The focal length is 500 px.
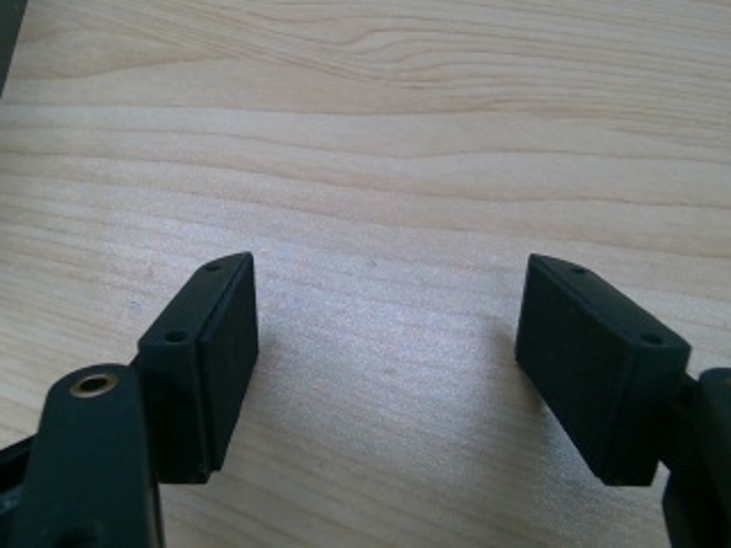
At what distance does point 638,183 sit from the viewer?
13.1 cm

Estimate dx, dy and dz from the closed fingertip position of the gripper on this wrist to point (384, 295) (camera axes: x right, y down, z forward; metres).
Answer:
(-0.001, -0.002, 0.000)

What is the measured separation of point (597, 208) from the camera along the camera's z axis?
0.127 meters

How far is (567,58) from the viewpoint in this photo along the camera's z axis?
156 mm

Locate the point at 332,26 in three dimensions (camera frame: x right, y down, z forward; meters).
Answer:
(-0.011, -0.081, 0.160)

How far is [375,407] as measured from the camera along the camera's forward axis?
0.329 ft

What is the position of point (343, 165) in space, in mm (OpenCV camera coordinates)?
(-6, -29, 132)

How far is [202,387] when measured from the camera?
65 millimetres

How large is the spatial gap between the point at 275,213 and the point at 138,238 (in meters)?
0.034

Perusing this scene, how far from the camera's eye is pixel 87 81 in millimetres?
145

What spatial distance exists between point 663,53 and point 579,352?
130 millimetres

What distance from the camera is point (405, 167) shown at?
13.2 cm

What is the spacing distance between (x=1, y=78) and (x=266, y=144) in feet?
0.278

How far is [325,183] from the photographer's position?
12.8cm

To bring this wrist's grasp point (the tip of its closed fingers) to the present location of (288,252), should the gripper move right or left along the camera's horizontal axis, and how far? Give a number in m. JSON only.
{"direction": "left", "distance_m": 0.023}

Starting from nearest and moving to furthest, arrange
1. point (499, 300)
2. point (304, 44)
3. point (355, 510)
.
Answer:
1. point (355, 510)
2. point (499, 300)
3. point (304, 44)

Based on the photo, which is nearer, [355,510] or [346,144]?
[355,510]

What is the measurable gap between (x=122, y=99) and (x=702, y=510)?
0.520ft

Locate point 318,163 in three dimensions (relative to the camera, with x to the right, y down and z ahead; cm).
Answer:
(-1.3, -2.9, 13.2)

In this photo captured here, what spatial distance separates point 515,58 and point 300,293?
4.07 inches

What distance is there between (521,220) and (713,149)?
0.203 ft

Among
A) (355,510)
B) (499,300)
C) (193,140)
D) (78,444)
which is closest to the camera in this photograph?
(78,444)

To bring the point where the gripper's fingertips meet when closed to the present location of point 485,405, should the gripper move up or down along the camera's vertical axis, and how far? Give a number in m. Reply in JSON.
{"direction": "down", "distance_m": 0.020}

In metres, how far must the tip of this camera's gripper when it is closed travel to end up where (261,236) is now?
0.035

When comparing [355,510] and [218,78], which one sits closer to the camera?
[355,510]

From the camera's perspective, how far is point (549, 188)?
0.426ft

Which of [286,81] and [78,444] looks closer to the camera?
[78,444]
